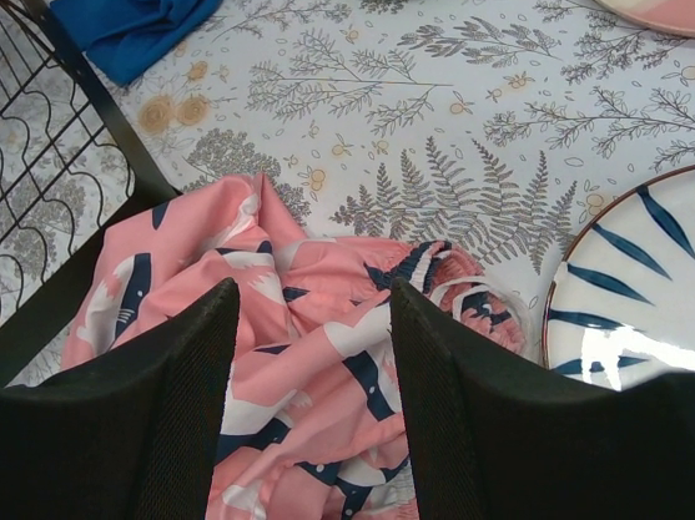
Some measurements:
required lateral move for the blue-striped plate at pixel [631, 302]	right
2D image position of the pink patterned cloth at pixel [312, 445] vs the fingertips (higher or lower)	lower
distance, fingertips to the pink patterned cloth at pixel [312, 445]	13 cm
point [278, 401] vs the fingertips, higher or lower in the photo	lower
